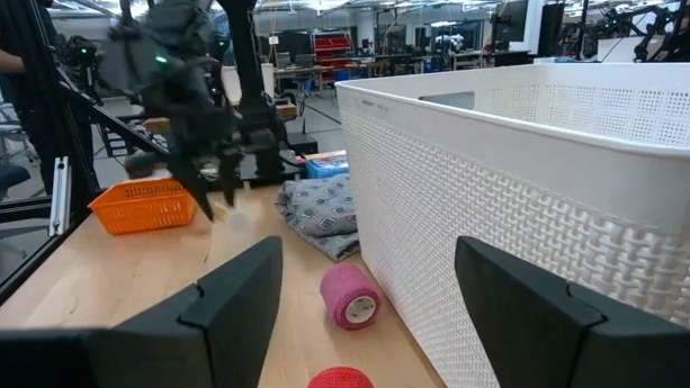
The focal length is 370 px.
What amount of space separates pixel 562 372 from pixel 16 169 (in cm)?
303.0

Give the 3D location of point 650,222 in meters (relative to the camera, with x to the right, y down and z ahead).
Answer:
(0.087, 0.008, 0.104)

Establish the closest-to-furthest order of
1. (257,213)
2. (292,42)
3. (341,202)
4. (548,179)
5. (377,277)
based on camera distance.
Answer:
1. (548,179)
2. (377,277)
3. (341,202)
4. (257,213)
5. (292,42)

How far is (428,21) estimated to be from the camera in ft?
15.225

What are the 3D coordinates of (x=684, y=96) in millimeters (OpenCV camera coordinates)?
(316, -91, 340)

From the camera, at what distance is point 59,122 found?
633mm

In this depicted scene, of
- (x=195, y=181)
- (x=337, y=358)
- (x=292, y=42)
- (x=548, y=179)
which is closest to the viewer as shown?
(x=548, y=179)

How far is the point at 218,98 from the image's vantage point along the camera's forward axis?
446 millimetres

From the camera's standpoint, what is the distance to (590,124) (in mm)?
429

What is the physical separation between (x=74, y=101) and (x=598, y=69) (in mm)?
805

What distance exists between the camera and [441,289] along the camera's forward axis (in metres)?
0.248

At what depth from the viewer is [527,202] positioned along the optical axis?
0.148m

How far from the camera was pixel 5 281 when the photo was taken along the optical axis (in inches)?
18.65

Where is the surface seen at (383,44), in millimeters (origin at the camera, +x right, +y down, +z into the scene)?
(488, -1918, 4673)

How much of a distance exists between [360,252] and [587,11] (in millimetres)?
3809

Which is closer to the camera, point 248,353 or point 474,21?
point 248,353

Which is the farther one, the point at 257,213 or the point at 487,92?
the point at 257,213

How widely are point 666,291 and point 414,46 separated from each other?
5015mm

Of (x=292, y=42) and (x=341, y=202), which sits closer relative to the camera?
(x=341, y=202)

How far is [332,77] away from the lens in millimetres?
4610

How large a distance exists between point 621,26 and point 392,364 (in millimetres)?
3821

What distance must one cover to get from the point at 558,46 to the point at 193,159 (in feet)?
13.097

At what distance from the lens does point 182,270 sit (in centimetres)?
47.2
